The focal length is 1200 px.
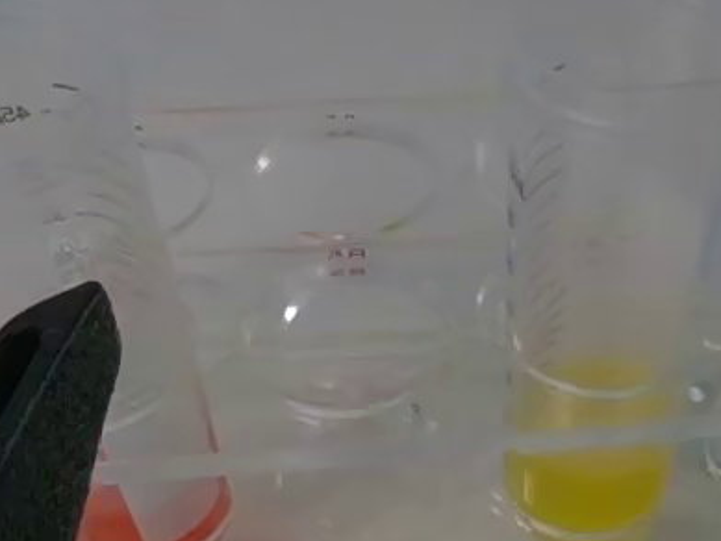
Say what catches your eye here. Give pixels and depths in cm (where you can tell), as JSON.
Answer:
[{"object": "yellow-pigment test tube", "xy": [595, 440]}, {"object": "red-orange tube", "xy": [147, 525], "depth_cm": 20.5}]

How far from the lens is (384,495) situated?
23.7 cm

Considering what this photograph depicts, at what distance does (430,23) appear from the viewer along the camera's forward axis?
0.377m

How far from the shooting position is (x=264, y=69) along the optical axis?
0.362 metres

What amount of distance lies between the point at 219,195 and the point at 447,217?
60mm

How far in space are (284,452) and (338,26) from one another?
17.6cm

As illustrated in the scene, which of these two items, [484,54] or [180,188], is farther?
[484,54]

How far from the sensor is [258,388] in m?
0.269

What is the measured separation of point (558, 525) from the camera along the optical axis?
22.3 cm

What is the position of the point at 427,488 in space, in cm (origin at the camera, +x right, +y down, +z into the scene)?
(1.4, 4.4, 23.8)

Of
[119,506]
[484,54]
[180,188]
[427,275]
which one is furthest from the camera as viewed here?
[484,54]

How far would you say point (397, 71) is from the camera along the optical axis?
35.9 centimetres

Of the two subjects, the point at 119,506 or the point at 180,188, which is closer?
the point at 119,506

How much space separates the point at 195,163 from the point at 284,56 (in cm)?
5.4

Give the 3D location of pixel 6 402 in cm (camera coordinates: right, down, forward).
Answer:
(-2.9, 1.1, 10.3)

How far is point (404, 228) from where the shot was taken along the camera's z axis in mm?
307

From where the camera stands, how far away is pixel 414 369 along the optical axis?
268 mm
